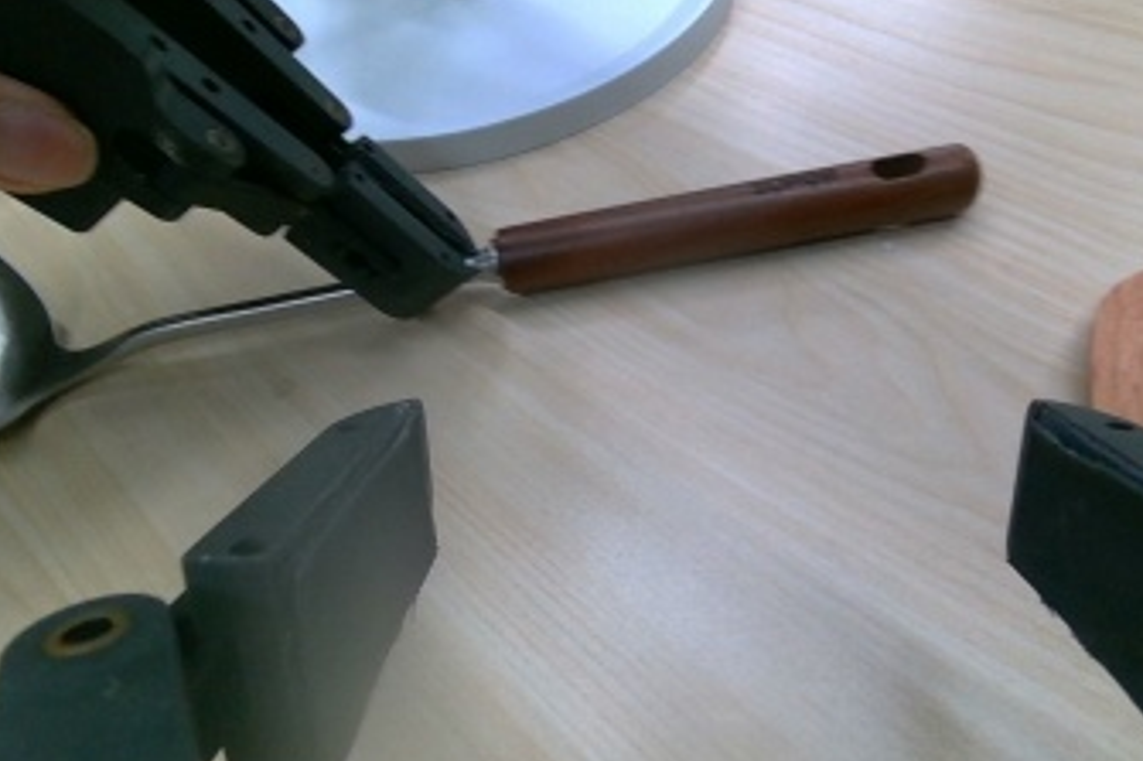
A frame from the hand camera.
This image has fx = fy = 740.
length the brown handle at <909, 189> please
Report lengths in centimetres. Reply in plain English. Tip to tip, the brown handle at <909, 189> measures about 12.1 cm.
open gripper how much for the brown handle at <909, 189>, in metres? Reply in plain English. The width of the brown handle at <909, 189> is 0.017 m.
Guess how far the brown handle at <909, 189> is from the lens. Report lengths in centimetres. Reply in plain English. In this image, the depth of the brown handle at <909, 189> is roughly 18.4 cm.
